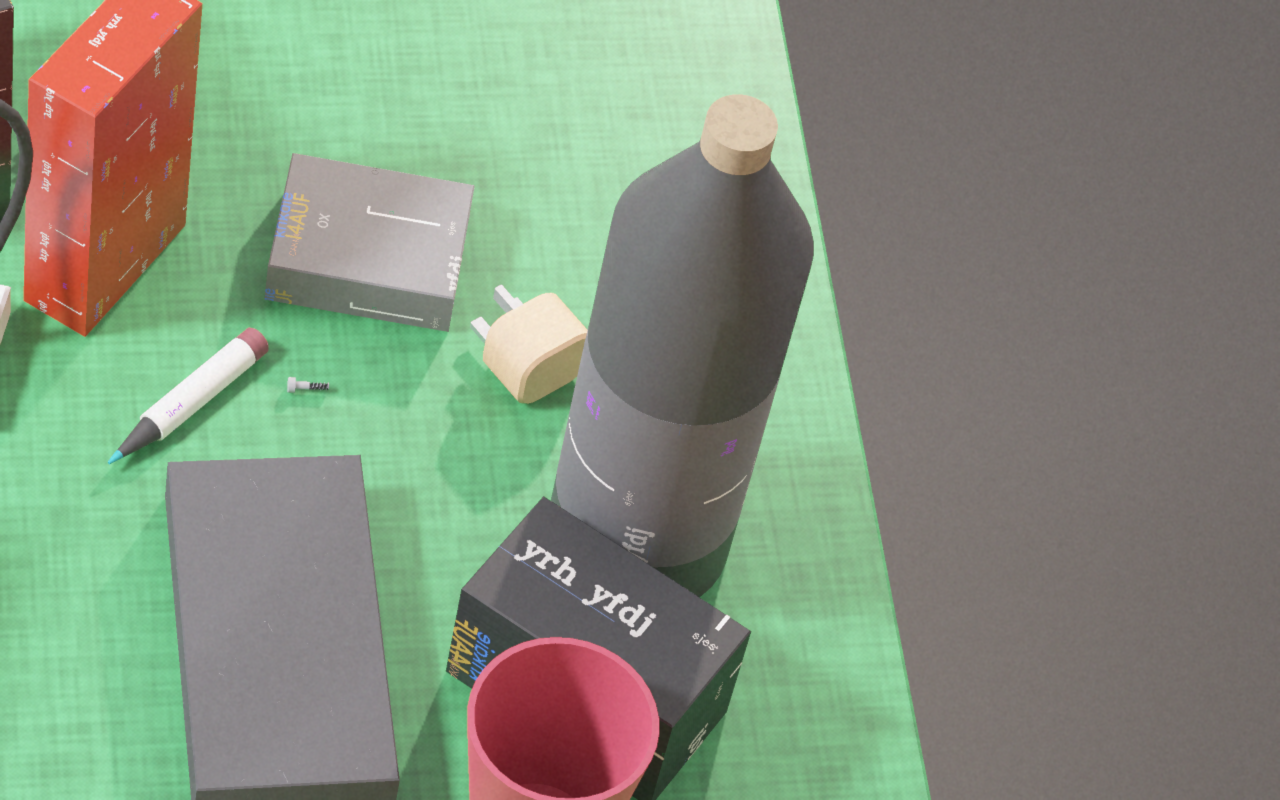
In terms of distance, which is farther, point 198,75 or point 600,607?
point 198,75

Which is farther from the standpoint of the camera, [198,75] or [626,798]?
[198,75]

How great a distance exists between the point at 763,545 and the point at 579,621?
155mm

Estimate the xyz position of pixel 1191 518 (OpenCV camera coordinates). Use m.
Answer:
(0.424, 0.091, 3.093)

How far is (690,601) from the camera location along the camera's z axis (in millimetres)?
1803

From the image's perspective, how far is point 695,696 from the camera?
177.5 centimetres

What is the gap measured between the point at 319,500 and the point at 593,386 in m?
0.16

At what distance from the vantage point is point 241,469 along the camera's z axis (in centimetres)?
186.1

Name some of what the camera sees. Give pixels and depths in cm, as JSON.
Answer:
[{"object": "bottle", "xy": [687, 347], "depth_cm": 171.2}]

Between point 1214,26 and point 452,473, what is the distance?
5.324 ft

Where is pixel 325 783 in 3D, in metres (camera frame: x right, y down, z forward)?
(-0.139, 0.169, 1.773)

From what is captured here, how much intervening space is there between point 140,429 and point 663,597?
270 mm

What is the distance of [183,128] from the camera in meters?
1.90

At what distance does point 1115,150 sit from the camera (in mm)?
3296

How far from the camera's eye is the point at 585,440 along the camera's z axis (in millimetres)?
1806

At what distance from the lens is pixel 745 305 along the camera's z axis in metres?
1.69

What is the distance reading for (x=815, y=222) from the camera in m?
2.03

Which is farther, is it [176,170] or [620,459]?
[176,170]
